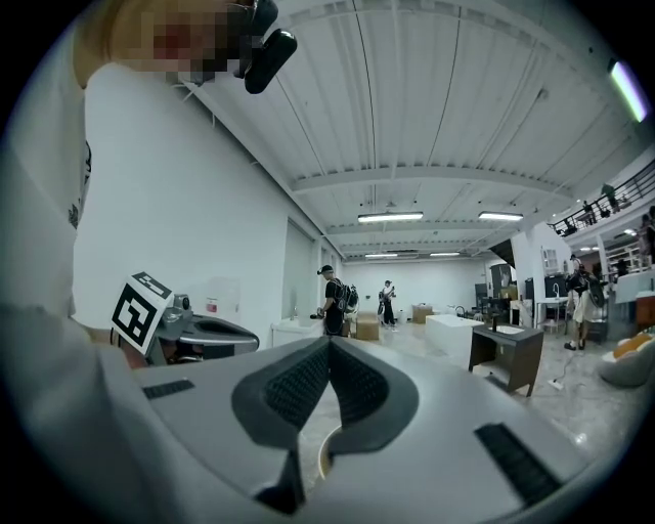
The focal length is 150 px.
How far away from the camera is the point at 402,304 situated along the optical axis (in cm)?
533.8

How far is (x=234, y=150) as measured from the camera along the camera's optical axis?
1.360 meters

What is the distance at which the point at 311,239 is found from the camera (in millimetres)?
4132

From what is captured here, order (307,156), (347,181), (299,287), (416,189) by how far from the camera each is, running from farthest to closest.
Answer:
(299,287)
(416,189)
(347,181)
(307,156)

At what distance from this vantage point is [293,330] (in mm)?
1874

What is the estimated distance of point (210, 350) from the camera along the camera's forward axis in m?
0.147

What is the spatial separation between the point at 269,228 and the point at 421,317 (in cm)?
638.3

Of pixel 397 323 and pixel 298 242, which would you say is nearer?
pixel 298 242

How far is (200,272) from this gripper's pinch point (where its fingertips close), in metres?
1.416

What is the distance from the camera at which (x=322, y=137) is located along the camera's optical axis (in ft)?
4.978

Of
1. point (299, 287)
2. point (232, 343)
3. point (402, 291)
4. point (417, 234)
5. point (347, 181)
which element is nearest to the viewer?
point (232, 343)

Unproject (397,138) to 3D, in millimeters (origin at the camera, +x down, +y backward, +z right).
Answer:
(-1425, -1422, 784)

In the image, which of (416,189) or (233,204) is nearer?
(233,204)

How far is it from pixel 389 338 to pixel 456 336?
1.970m

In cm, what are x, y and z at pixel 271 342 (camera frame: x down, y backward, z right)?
(110.5, -189.5, -79.3)

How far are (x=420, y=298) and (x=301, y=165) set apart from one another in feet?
18.652

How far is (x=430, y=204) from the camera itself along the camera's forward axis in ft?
8.980

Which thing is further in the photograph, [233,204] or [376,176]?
[376,176]

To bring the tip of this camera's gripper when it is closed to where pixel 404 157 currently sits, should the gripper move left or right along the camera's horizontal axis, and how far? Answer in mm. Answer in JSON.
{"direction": "right", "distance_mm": 1007}

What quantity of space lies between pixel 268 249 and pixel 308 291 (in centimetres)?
202.5

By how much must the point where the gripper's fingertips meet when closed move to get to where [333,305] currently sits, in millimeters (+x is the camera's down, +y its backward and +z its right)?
(689, -2436, 63)

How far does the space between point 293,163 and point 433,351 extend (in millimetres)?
4312

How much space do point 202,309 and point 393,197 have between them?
3.187m

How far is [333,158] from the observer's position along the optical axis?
1.831 m

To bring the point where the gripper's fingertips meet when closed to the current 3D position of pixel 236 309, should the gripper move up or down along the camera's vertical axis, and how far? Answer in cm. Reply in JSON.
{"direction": "down", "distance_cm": 34.0}

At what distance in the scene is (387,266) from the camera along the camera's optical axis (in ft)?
18.534

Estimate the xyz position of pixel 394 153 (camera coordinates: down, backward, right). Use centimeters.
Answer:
(-131.6, -156.1, 78.3)
